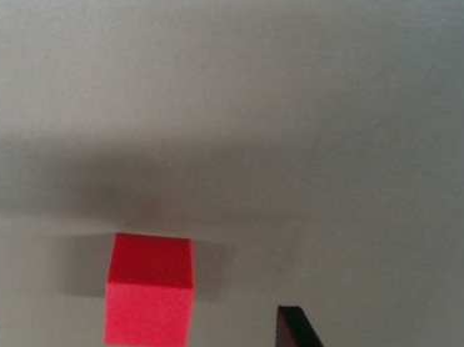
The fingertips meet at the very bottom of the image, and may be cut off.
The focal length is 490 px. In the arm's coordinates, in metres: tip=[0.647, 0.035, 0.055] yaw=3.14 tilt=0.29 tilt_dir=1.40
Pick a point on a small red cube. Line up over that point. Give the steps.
Small red cube: at (151, 272)
Where the gripper would land: (142, 280)
Error right in the image ≈ 0.004 m
Error up in the image ≈ 0.000 m
Image right, in the arm's axes = (cos(yaw), sin(yaw)) = (cos(3.14), sin(3.14)) = (-1.000, 0.002)
Image up, in the arm's axes = (-sin(yaw), cos(yaw)) = (-0.002, -1.000)
Move = error right · image right + error up · image up = 0.004 · (-1.000, 0.002) + 0.000 · (-0.002, -1.000) = (-0.004, 0.000) m
Goal = tip + move = (0.647, 0.035) + (-0.004, 0.000) = (0.643, 0.035) m
Distance to move = √((-0.004)² + 0.000²) = 0.004 m
Lined up already (within 0.02 m)? 0.004 < 0.02, so yes
